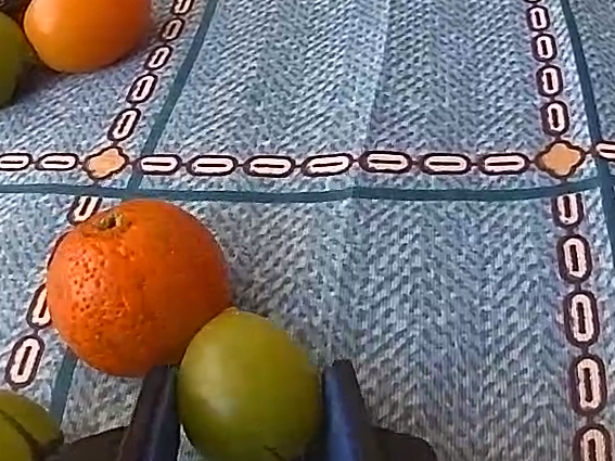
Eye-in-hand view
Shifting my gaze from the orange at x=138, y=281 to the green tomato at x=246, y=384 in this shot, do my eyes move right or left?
right

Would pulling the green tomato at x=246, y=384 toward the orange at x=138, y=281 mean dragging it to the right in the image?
no

